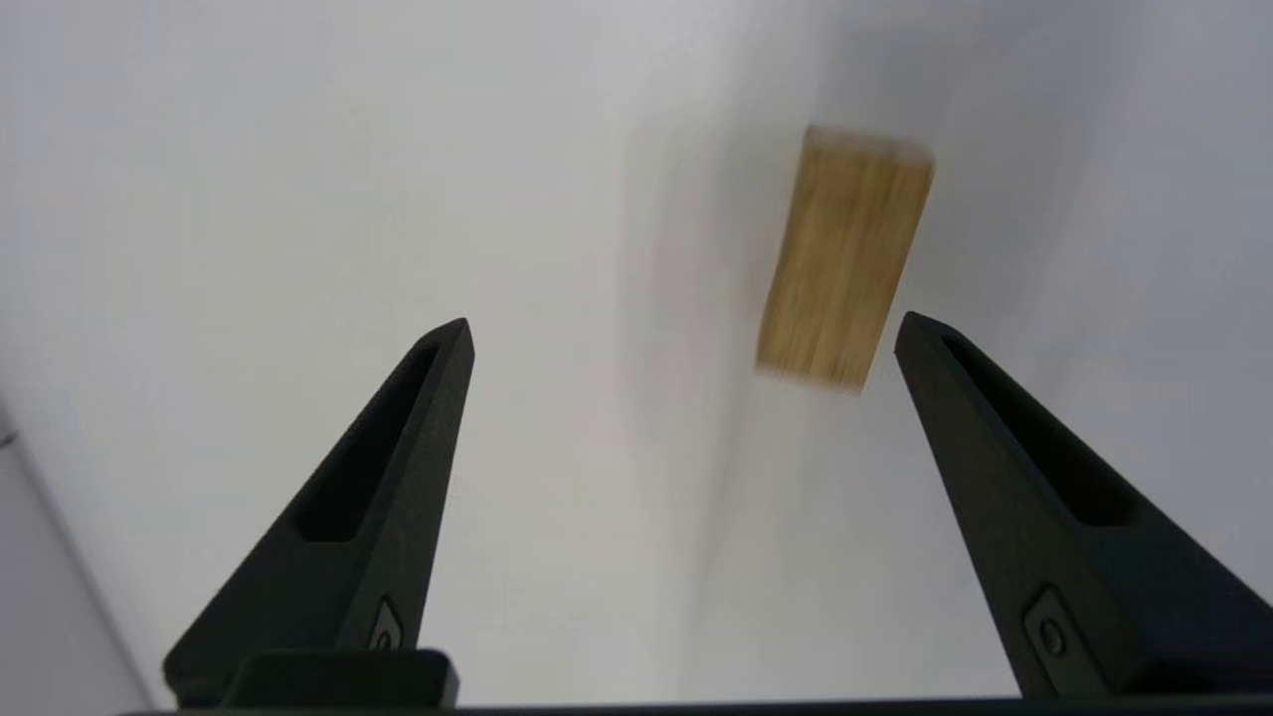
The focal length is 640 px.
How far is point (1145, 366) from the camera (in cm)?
17.5
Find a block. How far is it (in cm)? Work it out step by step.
Pixel: (845, 254)
Endpoints: (782, 244), (902, 271)
Size in pixels = √((902 − 782)² + (271 − 244)²) = 123 px
True size ≈ 2.8 cm
Distance = focal length × true size ÷ size in pixels = 640 × 2.8 ÷ 123 = 14.6 cm
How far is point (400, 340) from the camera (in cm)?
23.5
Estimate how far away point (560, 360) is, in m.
0.222
